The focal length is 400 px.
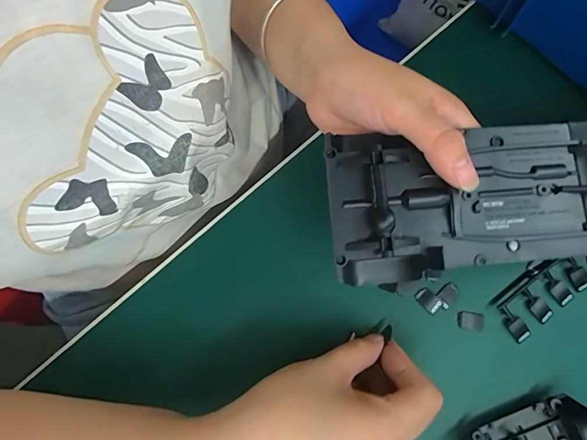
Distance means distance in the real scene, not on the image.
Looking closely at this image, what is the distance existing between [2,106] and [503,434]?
30.8 centimetres

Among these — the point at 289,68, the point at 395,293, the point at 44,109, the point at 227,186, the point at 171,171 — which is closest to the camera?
the point at 44,109

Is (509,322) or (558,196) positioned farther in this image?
(509,322)

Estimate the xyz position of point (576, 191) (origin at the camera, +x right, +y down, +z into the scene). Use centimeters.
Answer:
(14.3, -1.4, 19.0)

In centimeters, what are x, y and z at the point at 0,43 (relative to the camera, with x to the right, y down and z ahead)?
(-11.2, -6.8, 16.0)

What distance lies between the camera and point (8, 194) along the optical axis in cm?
18.3

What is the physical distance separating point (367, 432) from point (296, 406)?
35mm

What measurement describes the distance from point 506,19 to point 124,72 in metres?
0.254

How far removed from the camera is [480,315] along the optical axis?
0.855 ft

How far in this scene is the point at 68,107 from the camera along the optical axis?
18.2cm

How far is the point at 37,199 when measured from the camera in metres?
0.191

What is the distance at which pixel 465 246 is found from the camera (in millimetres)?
187

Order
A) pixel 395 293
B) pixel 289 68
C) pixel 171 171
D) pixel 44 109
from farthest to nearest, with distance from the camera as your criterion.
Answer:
1. pixel 395 293
2. pixel 289 68
3. pixel 171 171
4. pixel 44 109

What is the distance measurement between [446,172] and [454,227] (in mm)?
28

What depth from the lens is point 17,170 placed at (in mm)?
182

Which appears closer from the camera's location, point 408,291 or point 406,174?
point 406,174

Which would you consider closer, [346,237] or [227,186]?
[346,237]

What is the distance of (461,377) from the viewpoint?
0.257 meters

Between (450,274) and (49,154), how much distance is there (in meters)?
0.236

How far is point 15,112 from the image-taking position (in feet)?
0.570

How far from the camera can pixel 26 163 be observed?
183 millimetres

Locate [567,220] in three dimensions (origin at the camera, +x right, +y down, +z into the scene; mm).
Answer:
(137, 0, 189)

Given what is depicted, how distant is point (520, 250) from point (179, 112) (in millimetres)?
183
